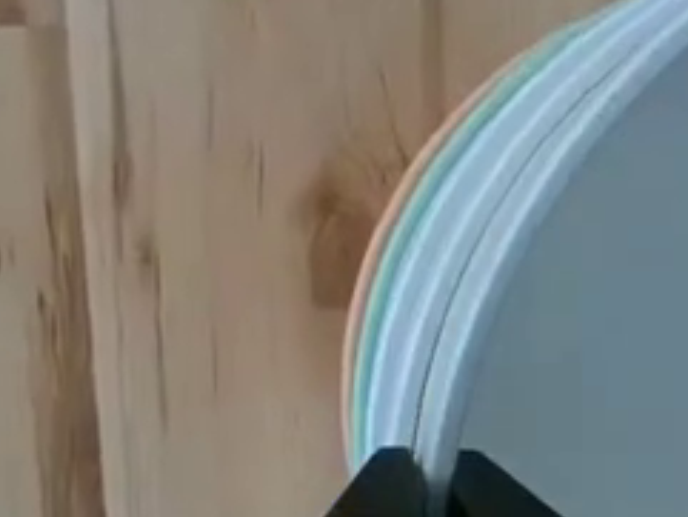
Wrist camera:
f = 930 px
(1) Is it the case that the spot at <586, 127> is closer to the camera than the spot at <403, 147>?
[A] No [B] Yes
Solution: [B] Yes
(2) What's the depth to the spot at <27, 429>?
[A] 40.6 cm [B] 23.9 cm
Solution: [B] 23.9 cm
(3) So how far away from us is the spot at <515, 438> in this picture?
[A] 13.2 cm [B] 19.1 cm [C] 9.2 cm [D] 27.6 cm
Solution: [A] 13.2 cm
(4) For this image, determine the depth of the spot at <455, 487>.
[A] 9.2 cm [B] 18.2 cm
Solution: [A] 9.2 cm
(5) Estimate depth: the spot at <475, 295>.
[A] 9.8 cm [B] 2.1 cm [C] 4.5 cm
Solution: [A] 9.8 cm
(6) What's the camera depth reading for the spot at <612, 401>?
[A] 6.1 cm [B] 13.7 cm [C] 9.1 cm [D] 20.5 cm
Solution: [B] 13.7 cm
(7) Calculate the distance from the spot at <455, 487> to the spot at <403, 147>.
[A] 34.3 cm [B] 50.2 cm [C] 23.5 cm [D] 16.0 cm
Solution: [D] 16.0 cm
